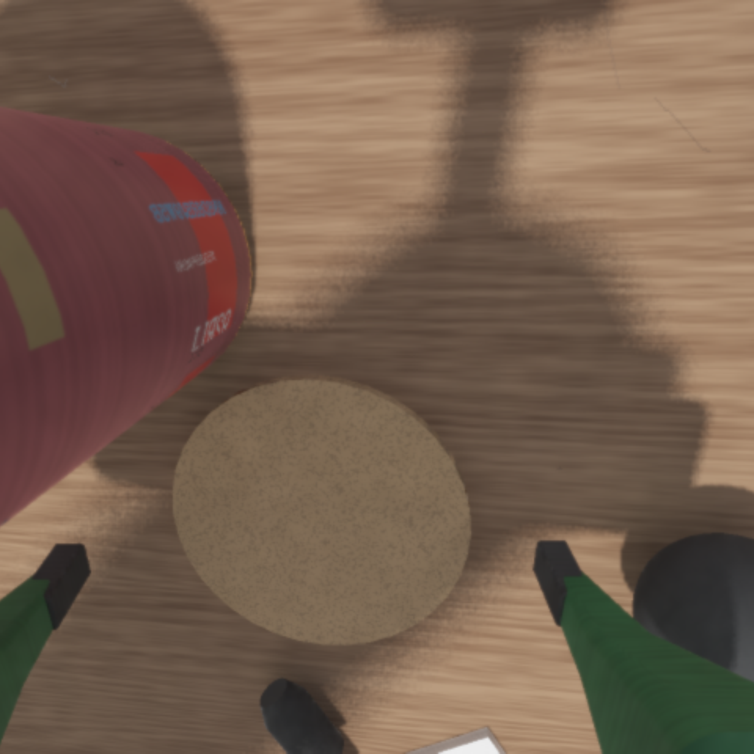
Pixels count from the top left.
the can sideways distance from gripper (inches; use signs: + is right): -1.1
the ball left-right relation to gripper: right
end effector lateral offset to the plug (inches; use signs: + is right): -0.3
fingertips to pixel 501,135 (inches): 4.2
pixel 322,461 position wrt fingertips (inches; positive means right and up and forward): (0.1, 0.3, 1.2)
pixel 506,259 lateral position vs fingertips (inches; use signs: + is right): 1.9
the coaster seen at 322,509 range from camera (inches): 6.5
